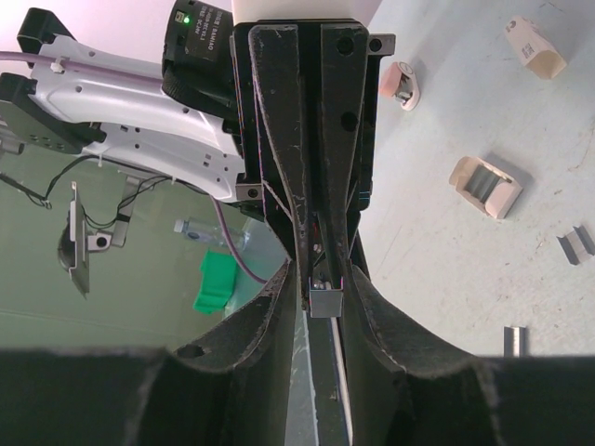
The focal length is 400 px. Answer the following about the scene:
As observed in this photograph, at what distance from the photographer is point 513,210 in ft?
0.987

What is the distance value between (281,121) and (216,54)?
0.363 feet

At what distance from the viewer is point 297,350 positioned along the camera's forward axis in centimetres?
58.6

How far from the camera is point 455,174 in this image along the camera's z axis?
1.170ft

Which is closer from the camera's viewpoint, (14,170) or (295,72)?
(295,72)

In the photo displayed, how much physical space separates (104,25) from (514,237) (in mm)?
757

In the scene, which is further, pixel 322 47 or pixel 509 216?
pixel 509 216

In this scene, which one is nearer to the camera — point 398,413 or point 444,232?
point 398,413

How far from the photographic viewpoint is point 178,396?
0.038 metres

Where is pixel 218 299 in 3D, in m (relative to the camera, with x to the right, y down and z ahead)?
(-0.202, 0.196, 1.041)

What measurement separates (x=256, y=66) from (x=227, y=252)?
0.927 metres

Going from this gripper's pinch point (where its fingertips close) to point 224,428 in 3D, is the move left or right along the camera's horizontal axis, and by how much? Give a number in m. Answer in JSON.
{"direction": "left", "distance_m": 0.018}

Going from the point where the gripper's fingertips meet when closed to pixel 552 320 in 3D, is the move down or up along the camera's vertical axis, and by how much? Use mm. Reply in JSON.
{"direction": "down", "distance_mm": 46}

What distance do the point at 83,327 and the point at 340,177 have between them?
1.798 metres

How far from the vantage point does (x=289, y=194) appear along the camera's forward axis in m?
0.171

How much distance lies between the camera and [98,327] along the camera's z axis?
1.683 meters

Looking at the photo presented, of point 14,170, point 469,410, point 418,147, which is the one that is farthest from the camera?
point 14,170

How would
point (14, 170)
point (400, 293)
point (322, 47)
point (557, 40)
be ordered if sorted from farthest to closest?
point (14, 170) > point (400, 293) > point (557, 40) > point (322, 47)

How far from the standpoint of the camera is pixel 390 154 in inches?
19.62

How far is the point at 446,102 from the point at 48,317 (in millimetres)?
1731

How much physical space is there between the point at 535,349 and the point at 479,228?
4.29 inches

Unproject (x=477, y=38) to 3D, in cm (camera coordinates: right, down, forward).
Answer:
(18.4, -18.9, 39.6)

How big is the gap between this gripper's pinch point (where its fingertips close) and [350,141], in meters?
0.062

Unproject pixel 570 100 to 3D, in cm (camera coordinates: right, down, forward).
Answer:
(19.9, -8.9, 27.8)

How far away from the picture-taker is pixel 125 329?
1.707 metres

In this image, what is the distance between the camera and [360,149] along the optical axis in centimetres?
20.4

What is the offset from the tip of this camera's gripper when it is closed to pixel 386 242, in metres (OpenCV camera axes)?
(0.094, 0.006, 0.307)
